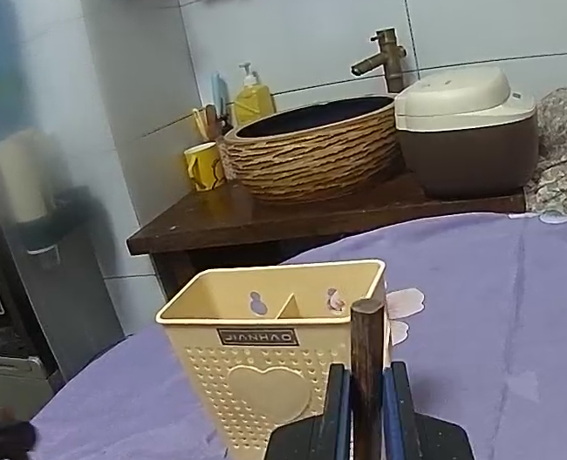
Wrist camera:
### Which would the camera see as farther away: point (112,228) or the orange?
Not in view

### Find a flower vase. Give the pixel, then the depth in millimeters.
No flower vase visible

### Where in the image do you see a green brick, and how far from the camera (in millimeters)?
No green brick visible

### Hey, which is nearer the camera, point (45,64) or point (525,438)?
Point (525,438)

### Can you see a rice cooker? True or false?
True

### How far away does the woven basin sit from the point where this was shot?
About 937 mm

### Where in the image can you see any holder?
(269,361)

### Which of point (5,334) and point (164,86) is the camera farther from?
Point (164,86)

